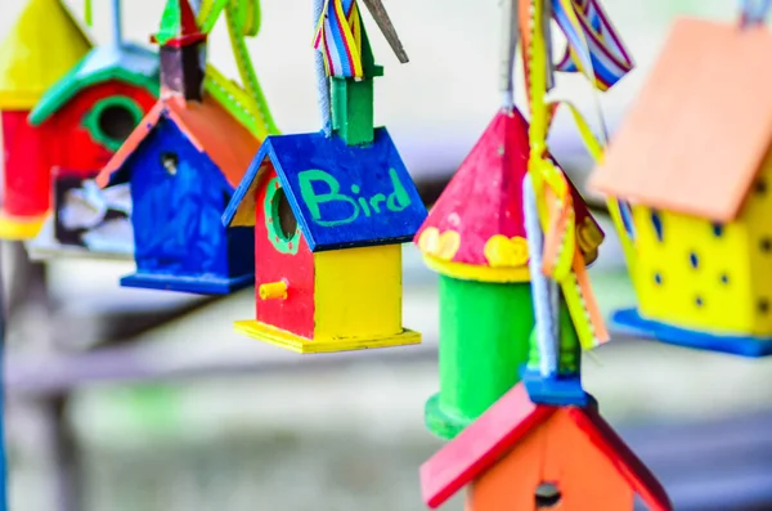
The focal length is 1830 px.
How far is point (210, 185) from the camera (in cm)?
95.9
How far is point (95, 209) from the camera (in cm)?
105.6
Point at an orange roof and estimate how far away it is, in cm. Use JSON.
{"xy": [200, 133], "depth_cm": 95.5}
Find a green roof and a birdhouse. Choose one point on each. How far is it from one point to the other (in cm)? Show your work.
Green roof: pixel (99, 74), depth ≈ 105.0 cm
Birdhouse: pixel (485, 274), depth ≈ 80.1 cm
Offset across the image ≈ 23.6 cm
Depth offset = 105.0 − 80.1 = 24.9 cm
Straight-line distance = √(offset across the image² + depth offset²) = √(23.6² + 24.9²) = 34.3 cm
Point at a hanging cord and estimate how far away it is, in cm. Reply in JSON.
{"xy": [541, 283], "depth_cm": 77.1}
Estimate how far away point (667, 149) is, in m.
0.709
